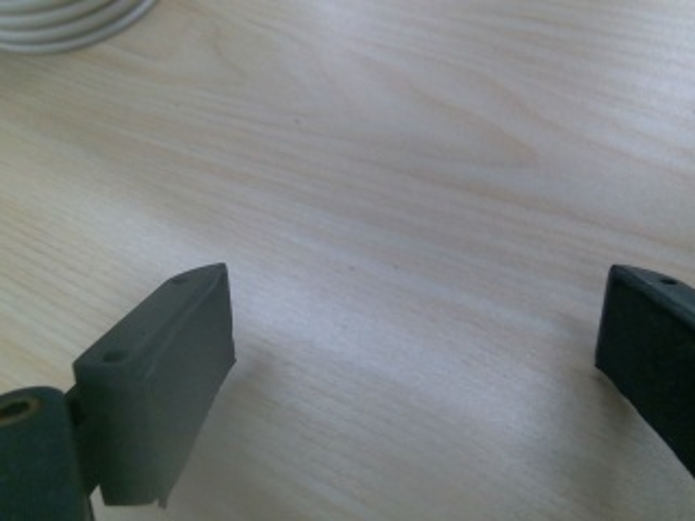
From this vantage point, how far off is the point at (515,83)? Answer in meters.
About 0.146 meters.
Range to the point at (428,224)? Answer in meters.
About 0.123 meters.
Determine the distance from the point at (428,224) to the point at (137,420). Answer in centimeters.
About 8.4 centimeters.
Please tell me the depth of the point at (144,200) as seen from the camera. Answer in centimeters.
About 13.5 centimeters.
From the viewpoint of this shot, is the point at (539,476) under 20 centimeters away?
Yes.
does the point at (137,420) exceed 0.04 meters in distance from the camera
Yes.
